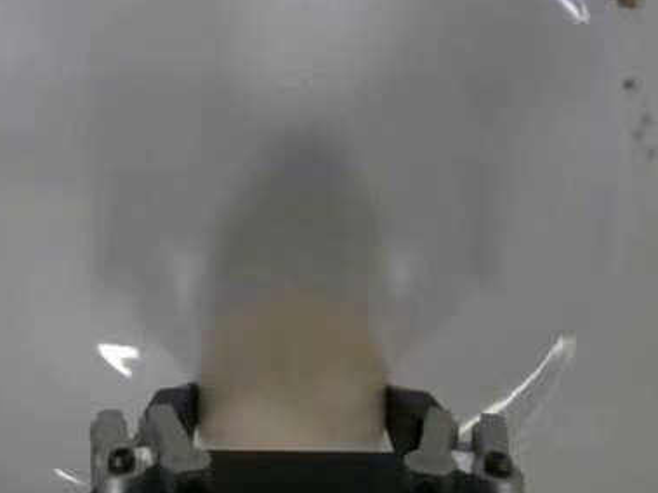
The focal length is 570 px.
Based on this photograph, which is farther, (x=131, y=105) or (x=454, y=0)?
(x=454, y=0)

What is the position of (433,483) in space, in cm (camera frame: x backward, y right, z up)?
(-14.9, 2.6, -6.1)

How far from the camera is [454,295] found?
0.26 metres

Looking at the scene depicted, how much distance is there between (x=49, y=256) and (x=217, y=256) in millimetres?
70

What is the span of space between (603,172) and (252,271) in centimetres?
16.6

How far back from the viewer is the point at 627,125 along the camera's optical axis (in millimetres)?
279

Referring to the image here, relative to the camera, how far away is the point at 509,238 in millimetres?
266

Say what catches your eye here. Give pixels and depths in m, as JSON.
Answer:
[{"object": "plate", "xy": [13, 202], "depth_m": 0.221}]

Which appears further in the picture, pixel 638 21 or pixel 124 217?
pixel 638 21

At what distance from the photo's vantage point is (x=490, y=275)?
0.27 metres

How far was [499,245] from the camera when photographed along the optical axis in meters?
0.27

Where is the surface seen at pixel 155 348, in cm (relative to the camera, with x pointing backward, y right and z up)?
(-23.6, -7.5, -4.4)

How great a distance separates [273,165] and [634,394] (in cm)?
20.4

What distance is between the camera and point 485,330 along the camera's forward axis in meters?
0.27

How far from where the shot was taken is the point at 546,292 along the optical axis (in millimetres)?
273

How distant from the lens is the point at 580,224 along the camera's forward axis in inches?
10.77

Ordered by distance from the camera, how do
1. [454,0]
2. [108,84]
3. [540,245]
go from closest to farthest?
[108,84] < [454,0] < [540,245]

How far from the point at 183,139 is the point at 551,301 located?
0.595 feet
